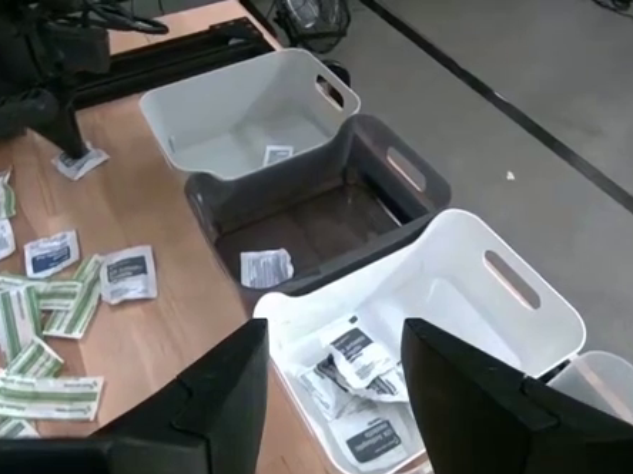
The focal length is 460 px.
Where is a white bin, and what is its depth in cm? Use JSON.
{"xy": [253, 106], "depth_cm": 53.9}
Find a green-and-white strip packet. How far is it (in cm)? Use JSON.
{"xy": [19, 397], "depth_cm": 35.1}
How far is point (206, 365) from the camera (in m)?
0.079
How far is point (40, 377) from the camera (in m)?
0.362
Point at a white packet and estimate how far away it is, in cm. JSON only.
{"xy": [129, 269], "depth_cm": 42.4}
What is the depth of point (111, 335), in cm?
38.9
